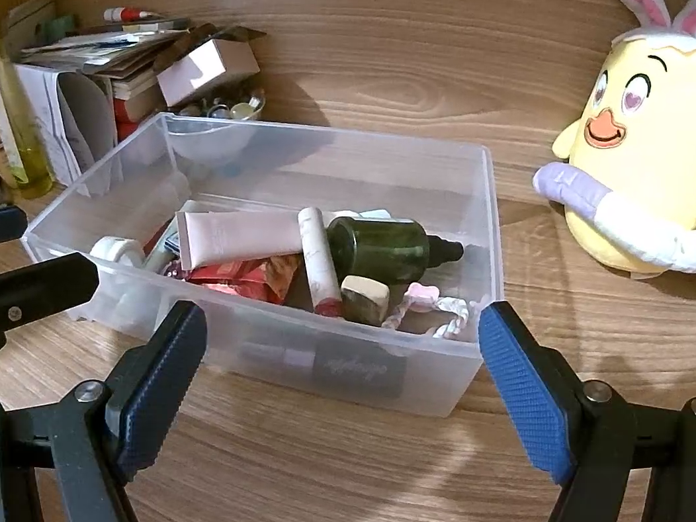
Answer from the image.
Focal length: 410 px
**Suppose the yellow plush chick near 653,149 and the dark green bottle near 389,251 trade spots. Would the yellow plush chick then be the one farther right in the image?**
no

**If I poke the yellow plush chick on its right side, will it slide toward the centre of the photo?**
yes

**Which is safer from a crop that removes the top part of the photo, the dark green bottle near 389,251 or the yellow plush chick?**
the dark green bottle

